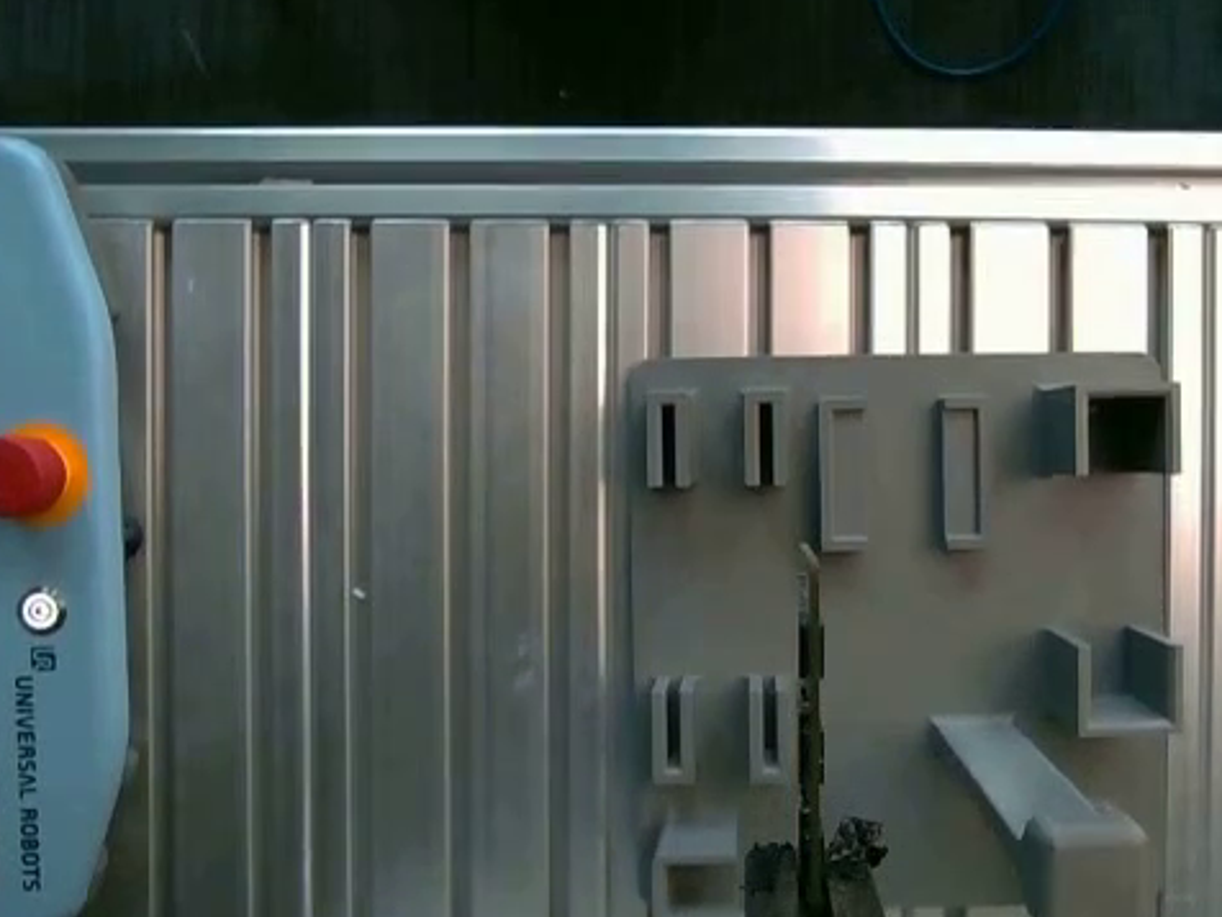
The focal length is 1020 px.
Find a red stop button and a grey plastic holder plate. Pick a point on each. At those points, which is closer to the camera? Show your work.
Red stop button: at (16, 473), depth ~ 34.4 cm
Grey plastic holder plate: at (902, 463), depth ~ 39.4 cm
Compare the depths: 34.4 < 39.4
Closer: red stop button
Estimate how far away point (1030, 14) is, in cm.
118.2
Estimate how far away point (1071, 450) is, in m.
0.36
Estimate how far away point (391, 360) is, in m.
0.40
